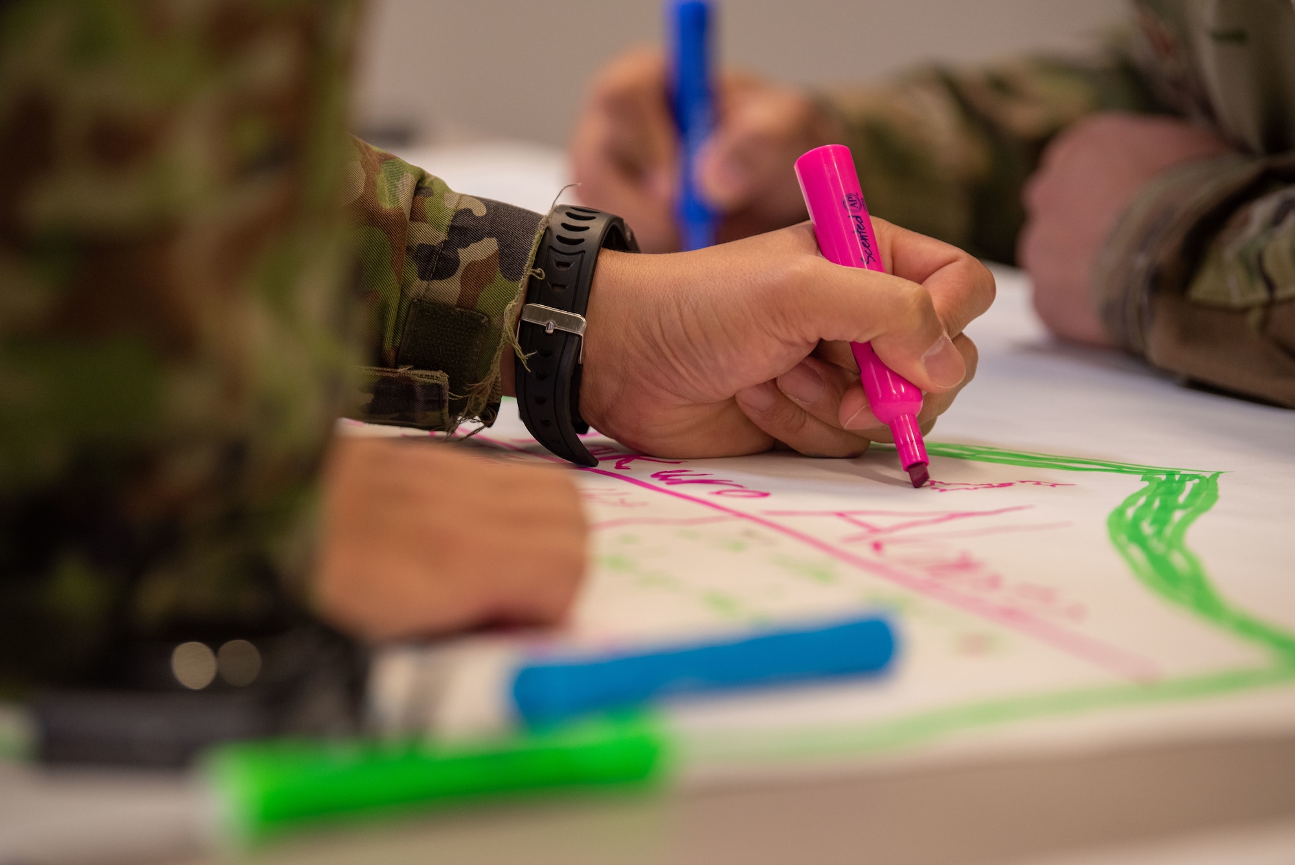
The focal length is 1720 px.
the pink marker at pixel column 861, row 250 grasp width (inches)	0.8
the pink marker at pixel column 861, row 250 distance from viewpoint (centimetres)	64.6
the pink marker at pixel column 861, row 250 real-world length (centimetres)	13.2
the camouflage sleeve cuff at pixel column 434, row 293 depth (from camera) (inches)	26.0
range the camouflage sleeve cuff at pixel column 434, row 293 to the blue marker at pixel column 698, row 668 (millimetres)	282
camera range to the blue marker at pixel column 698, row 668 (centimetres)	42.0
